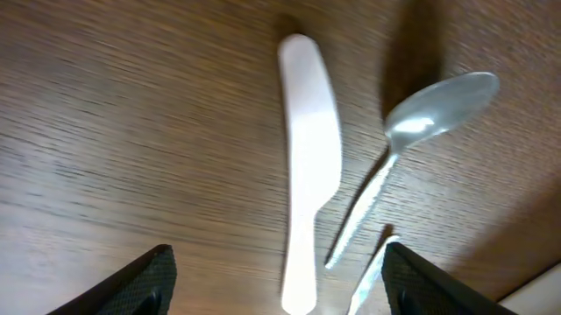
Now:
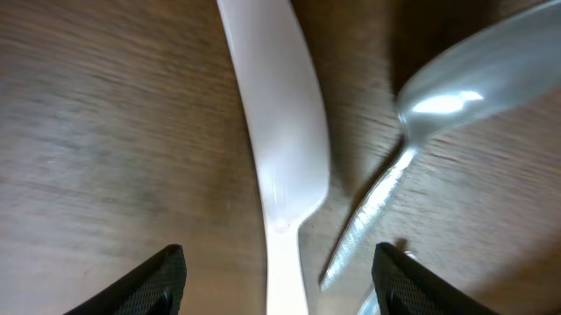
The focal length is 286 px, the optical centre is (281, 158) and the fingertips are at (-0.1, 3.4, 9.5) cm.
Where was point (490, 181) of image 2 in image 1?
[448, 179]
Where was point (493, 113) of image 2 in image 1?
[443, 132]
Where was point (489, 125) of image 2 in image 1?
[443, 139]
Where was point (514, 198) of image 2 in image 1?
[466, 191]
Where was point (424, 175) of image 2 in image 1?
[403, 174]
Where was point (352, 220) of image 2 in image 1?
[354, 209]
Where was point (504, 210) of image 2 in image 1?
[460, 201]
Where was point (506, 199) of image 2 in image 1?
[460, 193]
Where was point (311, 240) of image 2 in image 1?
[321, 224]
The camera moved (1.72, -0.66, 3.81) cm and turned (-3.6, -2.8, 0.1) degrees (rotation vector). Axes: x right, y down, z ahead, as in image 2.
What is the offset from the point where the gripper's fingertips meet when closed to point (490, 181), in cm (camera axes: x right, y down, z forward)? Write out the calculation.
Match in image 1: (448, 179)
Lens distortion: small
Corrected for the turn = (448, 179) rotated by (3.6, 2.8, -0.1) degrees = (467, 161)
Parallax in x = 467 - 490 = -23 px
Pixels from centre = 467 - 281 = 186 px
Depth = (focal length · move right - pixels from centre · move ahead) / parallax = (286 · 1.72 - 186 · 3.81) / (-23) = (491.92 - 708.66) / (-23) = -216.74 / (-23) = 9.4 cm
Right of the camera = (x - centre x) · depth / focal length = (490 - 281) · 9.4 / 286 = 6.9 cm
Down from the camera = (y - centre y) · depth / focal length = (181 - 158) · 9.4 / 286 = 0.8 cm
From the fingertips = (right, down, depth) - fingertips = (6.9, 0.8, 9.4) - (-0.1, 3.4, 9.5) = (7.0, -2.6, -0.1) cm
Between the fingers? no
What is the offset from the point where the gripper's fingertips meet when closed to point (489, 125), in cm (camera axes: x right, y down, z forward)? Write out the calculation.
Match in image 1: (443, 139)
Lens distortion: small
Corrected for the turn = (443, 139) rotated by (3.6, 2.8, -0.1) degrees = (463, 120)
Parallax in x = 463 - 489 = -26 px
Pixels from centre = 463 - 281 = 182 px
Depth = (focal length · move right - pixels from centre · move ahead) / parallax = (286 · 1.72 - 182 · 3.81) / (-26) = (491.92 - 693.42) / (-26) = -201.5 / (-26) = 7.8 cm
Right of the camera = (x - centre x) · depth / focal length = (489 - 281) · 7.8 / 286 = 5.7 cm
Down from the camera = (y - centre y) · depth / focal length = (125 - 158) · 7.8 / 286 = -0.9 cm
From the fingertips = (right, down, depth) - fingertips = (5.7, -0.9, 7.8) - (-0.1, 3.4, 9.5) = (5.8, -4.3, -1.7) cm
Between the fingers? no
